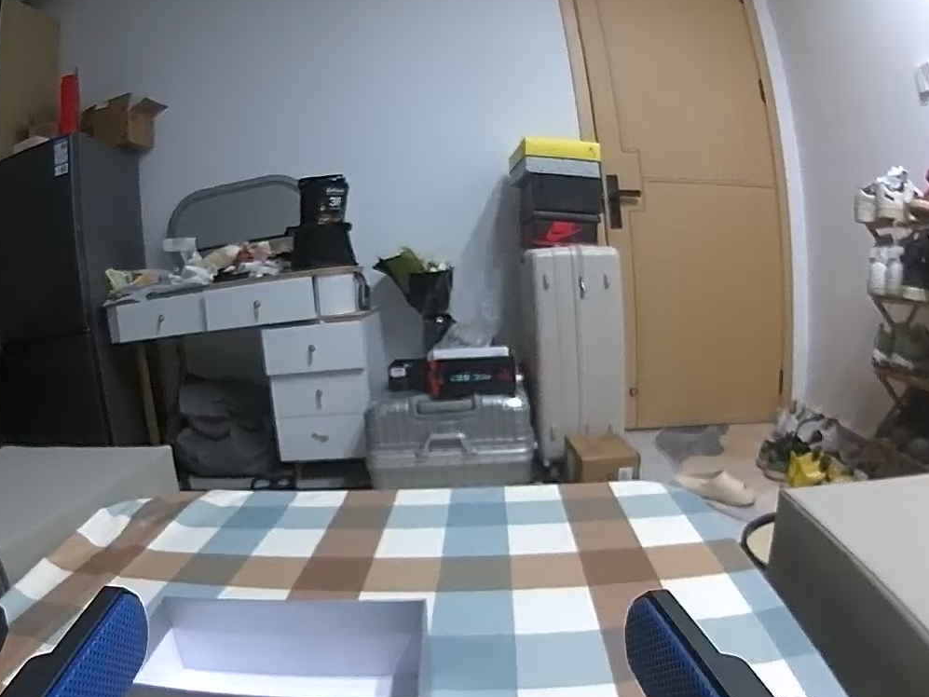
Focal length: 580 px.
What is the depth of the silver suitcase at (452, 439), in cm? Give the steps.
Physical size ~ 47.0 cm
Opposite edges: (367, 444), (534, 435)
Size in pixels = sqrt((534 - 367)**2 + (444 - 435)**2) = 167 px
Depth = focal length * physical size / size in pixels = 580 * 47.0 / 167 = 163.2 cm
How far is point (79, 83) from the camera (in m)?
2.115
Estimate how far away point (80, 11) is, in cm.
200.8
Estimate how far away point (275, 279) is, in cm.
179.4
